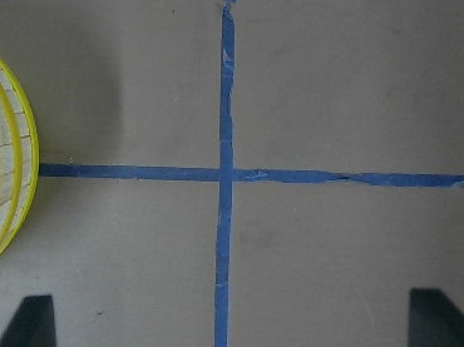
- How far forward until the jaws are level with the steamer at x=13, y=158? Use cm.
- Measured along the approach axis, the fingertips are short of the steamer at x=13, y=158 by 21.6 cm.
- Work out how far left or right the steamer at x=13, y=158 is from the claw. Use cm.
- Measured sideways from the fingers, the position of the steamer at x=13, y=158 is 12.3 cm left.
